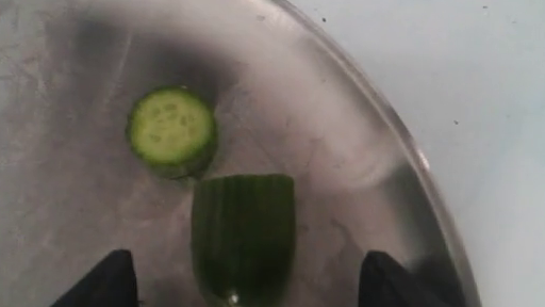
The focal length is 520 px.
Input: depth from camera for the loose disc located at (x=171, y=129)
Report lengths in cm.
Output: That's 13.5 cm.
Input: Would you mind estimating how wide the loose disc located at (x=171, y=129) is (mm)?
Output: 25 mm, roughly.
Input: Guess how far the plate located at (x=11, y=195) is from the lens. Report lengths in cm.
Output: The camera is 14.5 cm from the plate located at (x=11, y=195).
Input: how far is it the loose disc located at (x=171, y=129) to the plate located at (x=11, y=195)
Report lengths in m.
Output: Best guess: 0.050 m.
